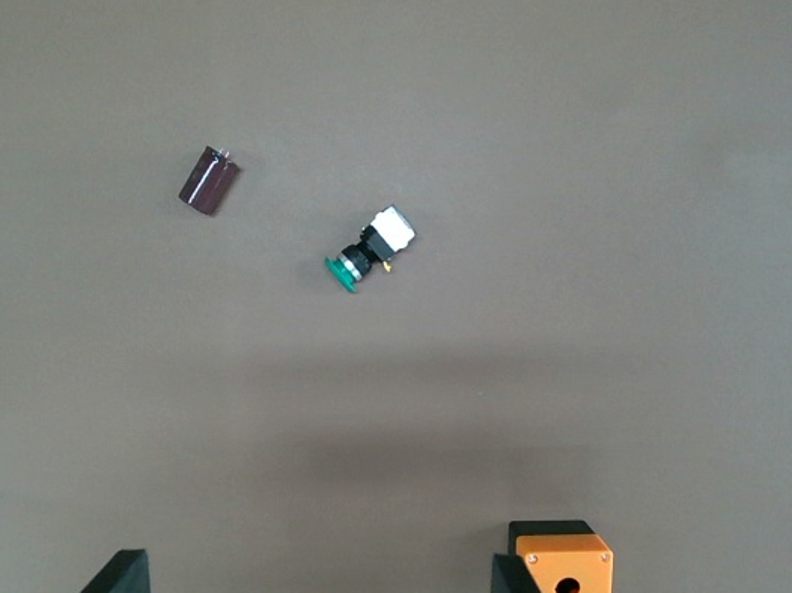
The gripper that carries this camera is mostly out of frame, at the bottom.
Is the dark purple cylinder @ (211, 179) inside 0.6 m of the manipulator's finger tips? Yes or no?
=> Yes
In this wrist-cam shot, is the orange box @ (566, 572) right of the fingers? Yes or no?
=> Yes
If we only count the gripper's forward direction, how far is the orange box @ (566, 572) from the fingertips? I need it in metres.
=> That'd be 0.324 m.
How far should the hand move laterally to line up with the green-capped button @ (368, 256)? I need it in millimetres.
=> 18 mm to the right to line up with the green-capped button @ (368, 256).
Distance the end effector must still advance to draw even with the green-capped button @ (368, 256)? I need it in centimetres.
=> 35.7 cm along the approach axis.
